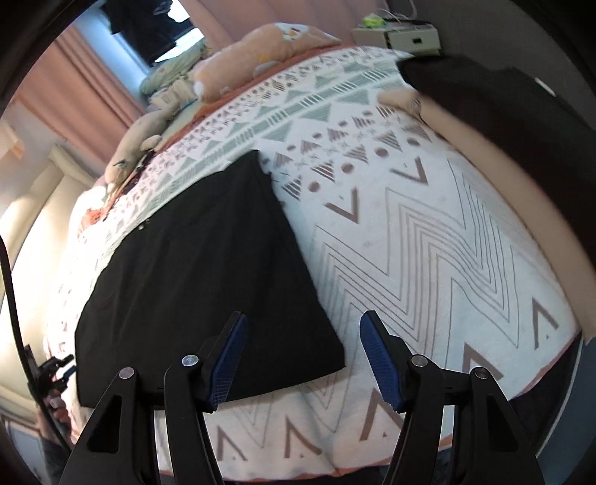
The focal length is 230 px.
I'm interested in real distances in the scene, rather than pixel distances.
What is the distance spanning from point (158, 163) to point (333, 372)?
2.757 ft

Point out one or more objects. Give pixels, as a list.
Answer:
- orange pillow (261, 49)
- black sleeve (503, 101)
- nightstand (399, 37)

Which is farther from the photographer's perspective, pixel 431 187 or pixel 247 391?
pixel 431 187

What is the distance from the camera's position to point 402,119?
0.260m

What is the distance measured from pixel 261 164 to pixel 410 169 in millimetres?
234

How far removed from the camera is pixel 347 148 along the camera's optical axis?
0.911 ft

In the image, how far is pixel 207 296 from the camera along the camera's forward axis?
235 millimetres

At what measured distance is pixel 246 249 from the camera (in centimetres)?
24.1

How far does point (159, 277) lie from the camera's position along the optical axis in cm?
29.9

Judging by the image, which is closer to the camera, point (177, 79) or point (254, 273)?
point (254, 273)

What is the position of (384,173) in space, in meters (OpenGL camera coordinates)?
(0.090, 0.090, -0.228)

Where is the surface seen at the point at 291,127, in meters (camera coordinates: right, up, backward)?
(-0.019, 0.239, -0.379)

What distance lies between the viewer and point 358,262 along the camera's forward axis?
0.199 meters

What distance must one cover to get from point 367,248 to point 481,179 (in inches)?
6.07

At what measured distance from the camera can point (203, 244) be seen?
285 mm

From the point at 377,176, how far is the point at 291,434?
0.263 metres

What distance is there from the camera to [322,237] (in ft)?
0.744

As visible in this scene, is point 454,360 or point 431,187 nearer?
point 454,360
